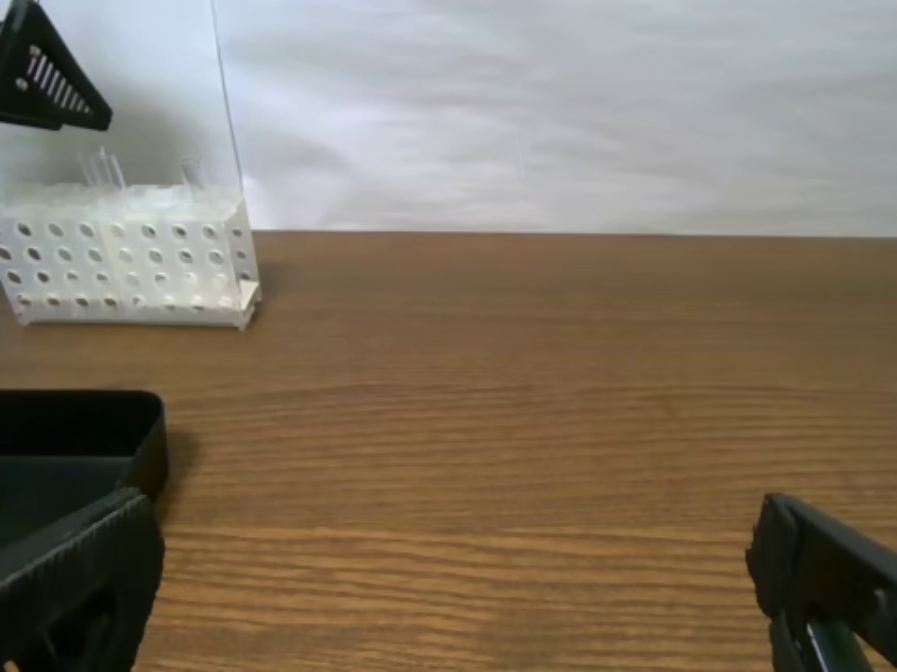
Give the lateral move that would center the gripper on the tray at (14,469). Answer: Left 256 mm.
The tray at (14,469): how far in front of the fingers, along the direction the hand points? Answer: 156 mm.
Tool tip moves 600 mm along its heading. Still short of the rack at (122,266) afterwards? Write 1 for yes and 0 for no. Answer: 0
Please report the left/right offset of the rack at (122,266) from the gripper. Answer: Left 266 mm.
